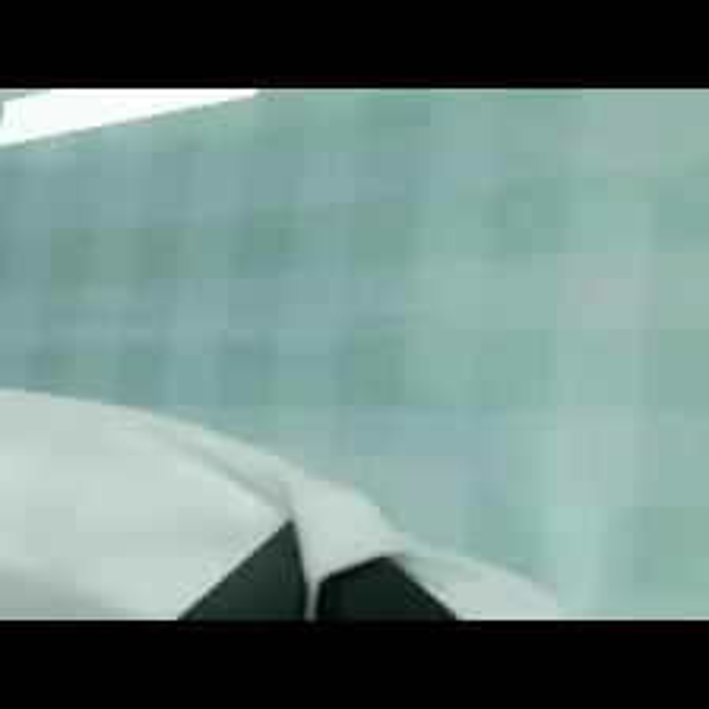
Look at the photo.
Farther one, the spot at pixel (647, 188) or the spot at pixel (74, 305)?
A: the spot at pixel (74, 305) B: the spot at pixel (647, 188)
Answer: A
Say the depth of the spot at pixel (381, 403).
A: 0.40 metres B: 0.61 metres C: 0.27 metres D: 0.91 metres
Answer: A
Depth reading at the spot at pixel (485, 188)?
A: 1.34 metres B: 2.46 metres C: 0.73 metres D: 0.39 metres
Answer: D
Could you tell me how far apart the spot at pixel (485, 188) and the spot at pixel (378, 504) really are?
A: 0.12 metres B: 0.18 metres C: 0.08 metres D: 0.28 metres
Answer: B
What's the depth of the spot at pixel (561, 311) in this frame?
A: 0.09 metres B: 0.37 metres C: 0.18 metres D: 0.76 metres
Answer: B
Which of these two is further from the camera: the spot at pixel (378, 504), the spot at pixel (137, 375)?
A: the spot at pixel (137, 375) B: the spot at pixel (378, 504)
Answer: A
